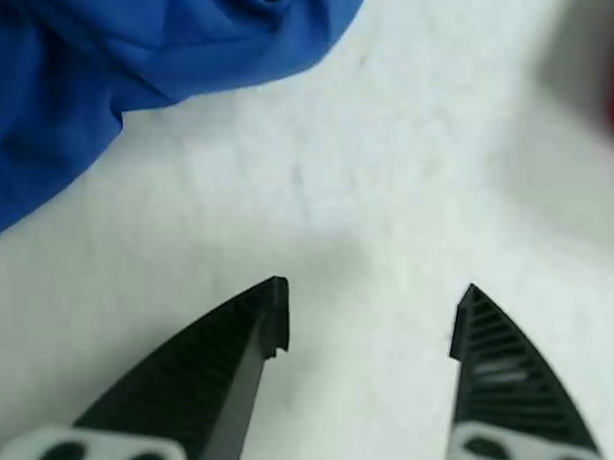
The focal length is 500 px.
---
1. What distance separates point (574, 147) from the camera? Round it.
It's 19 cm away.
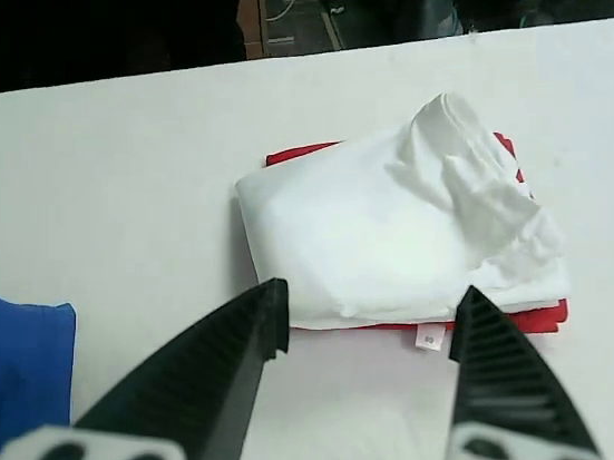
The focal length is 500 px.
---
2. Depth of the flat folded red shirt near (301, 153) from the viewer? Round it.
Looks like 34 cm.
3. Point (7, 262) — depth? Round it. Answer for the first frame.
It's roughly 14 cm from the lens.
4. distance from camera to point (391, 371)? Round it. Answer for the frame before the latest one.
Approximately 15 cm.
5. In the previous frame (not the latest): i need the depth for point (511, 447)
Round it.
Looks like 8 cm.
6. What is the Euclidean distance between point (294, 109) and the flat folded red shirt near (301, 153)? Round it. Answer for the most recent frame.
My estimate is 7 cm.
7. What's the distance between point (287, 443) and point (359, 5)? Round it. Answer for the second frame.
Best guess: 166 cm.
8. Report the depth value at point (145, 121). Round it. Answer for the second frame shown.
About 39 cm.
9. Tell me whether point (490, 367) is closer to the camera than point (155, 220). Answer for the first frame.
yes
